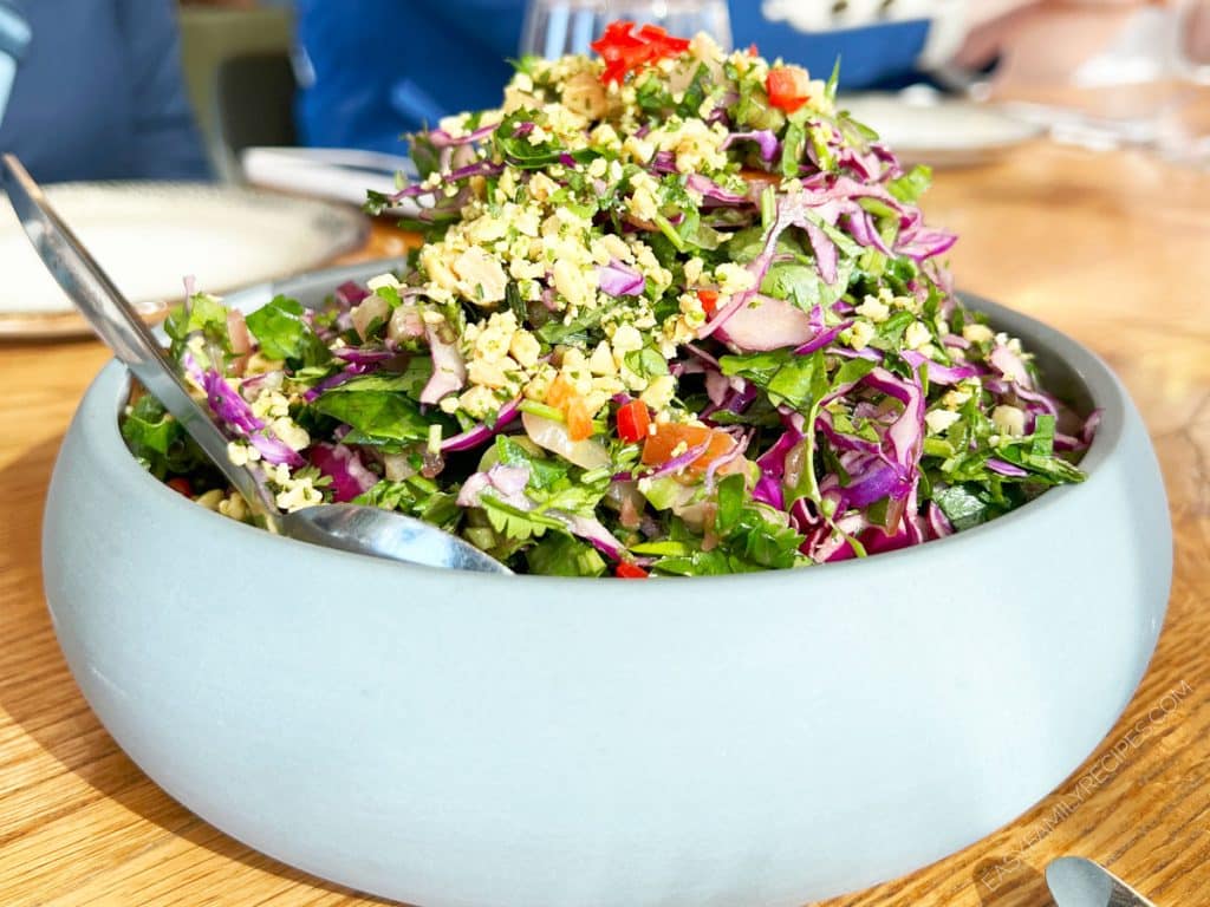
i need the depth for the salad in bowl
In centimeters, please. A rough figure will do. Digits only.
39

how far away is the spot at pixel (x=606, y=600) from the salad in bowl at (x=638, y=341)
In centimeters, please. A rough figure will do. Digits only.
8

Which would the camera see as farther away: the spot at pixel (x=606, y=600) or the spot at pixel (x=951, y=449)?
spot at pixel (x=951, y=449)

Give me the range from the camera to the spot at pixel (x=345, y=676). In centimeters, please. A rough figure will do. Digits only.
33

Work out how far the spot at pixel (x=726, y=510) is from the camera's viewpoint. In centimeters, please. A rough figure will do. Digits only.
37

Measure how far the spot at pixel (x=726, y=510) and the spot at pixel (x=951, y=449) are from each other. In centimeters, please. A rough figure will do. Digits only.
6

